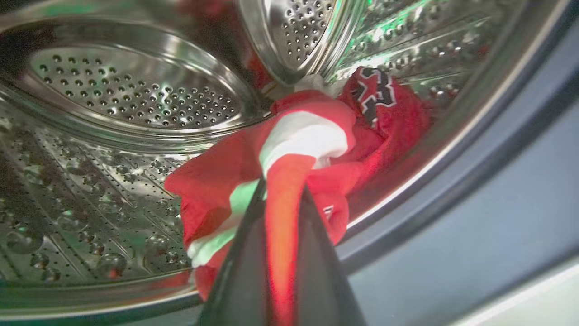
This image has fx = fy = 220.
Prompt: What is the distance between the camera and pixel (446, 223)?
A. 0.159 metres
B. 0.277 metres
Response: A. 0.159 metres

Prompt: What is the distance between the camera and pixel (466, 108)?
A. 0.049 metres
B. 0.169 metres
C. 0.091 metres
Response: B. 0.169 metres

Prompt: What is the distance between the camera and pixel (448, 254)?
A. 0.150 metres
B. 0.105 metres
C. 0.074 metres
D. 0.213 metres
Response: A. 0.150 metres

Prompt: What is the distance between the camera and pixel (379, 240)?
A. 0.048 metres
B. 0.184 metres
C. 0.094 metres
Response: B. 0.184 metres

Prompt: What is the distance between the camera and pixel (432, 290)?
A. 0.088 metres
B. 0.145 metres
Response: B. 0.145 metres

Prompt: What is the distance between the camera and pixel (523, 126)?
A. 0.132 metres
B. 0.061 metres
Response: A. 0.132 metres

